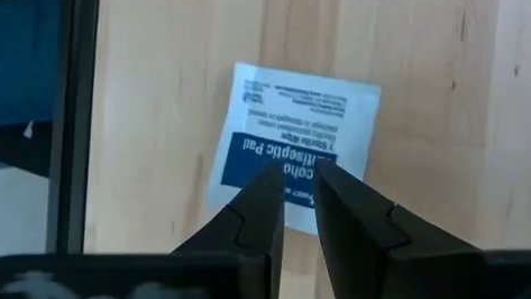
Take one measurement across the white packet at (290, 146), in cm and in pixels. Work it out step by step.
True size ≈ 4.9 cm
Edge pixels: (222, 131), (366, 164)
Apparent size = √((366 − 222)² + (164 − 131)²) = 148 px
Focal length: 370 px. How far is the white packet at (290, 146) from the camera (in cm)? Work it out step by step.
Depth = focal length × true size ÷ apparent size = 370 × 4.9 ÷ 148 = 12.3 cm
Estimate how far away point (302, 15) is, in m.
0.118
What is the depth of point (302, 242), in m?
0.118
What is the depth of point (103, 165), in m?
0.145
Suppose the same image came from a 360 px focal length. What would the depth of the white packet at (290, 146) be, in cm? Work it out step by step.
Depth = focal length × true size ÷ apparent size = 360 × 4.9 ÷ 148 = 11.9 cm
